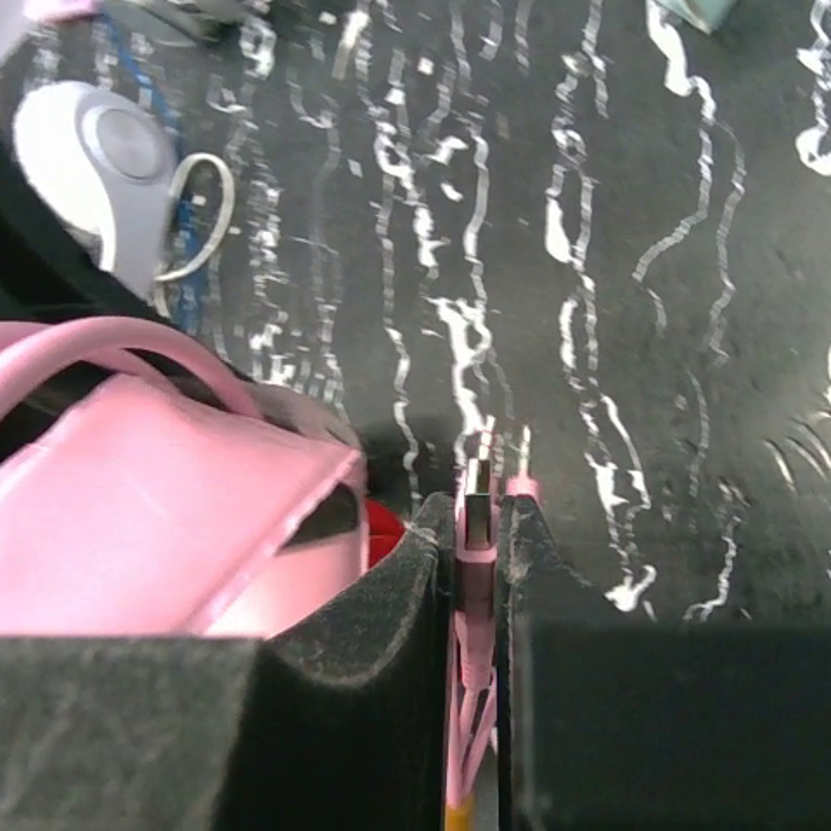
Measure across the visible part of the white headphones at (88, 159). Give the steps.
Real span ≈ 13.1 cm
Opposite edges: (19, 107), (212, 252)
Span in pixels = √((212 − 19)² + (252 − 107)²) = 241 px
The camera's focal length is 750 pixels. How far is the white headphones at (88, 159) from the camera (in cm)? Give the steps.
Distance = focal length × real span ÷ span in pixels = 750 × 13.1 ÷ 241 = 40.8 cm
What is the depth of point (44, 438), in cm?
13.6
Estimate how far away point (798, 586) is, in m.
0.229
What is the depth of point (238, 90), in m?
0.443
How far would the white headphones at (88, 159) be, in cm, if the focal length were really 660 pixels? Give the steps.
Distance = focal length × real span ÷ span in pixels = 660 × 13.1 ÷ 241 = 35.9 cm
